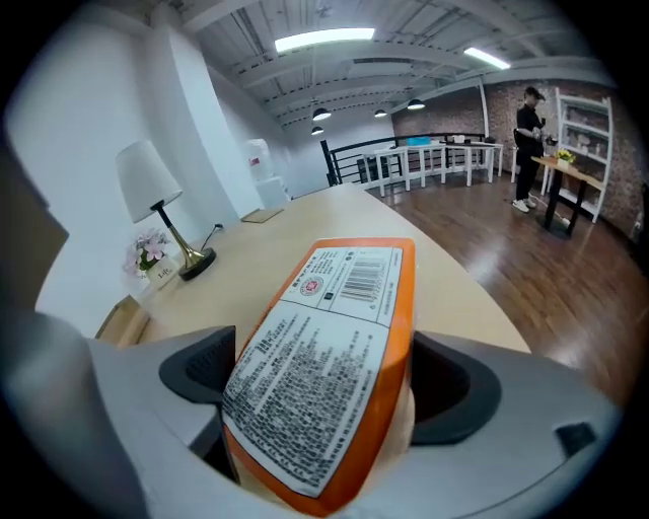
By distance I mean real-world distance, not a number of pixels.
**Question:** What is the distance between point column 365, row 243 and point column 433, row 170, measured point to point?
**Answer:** 403 cm

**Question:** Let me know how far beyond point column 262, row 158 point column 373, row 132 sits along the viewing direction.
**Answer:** 312 cm

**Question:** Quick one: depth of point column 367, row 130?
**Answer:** 442 cm

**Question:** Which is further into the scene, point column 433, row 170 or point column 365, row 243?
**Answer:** point column 433, row 170

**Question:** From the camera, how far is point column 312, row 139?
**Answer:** 447 cm

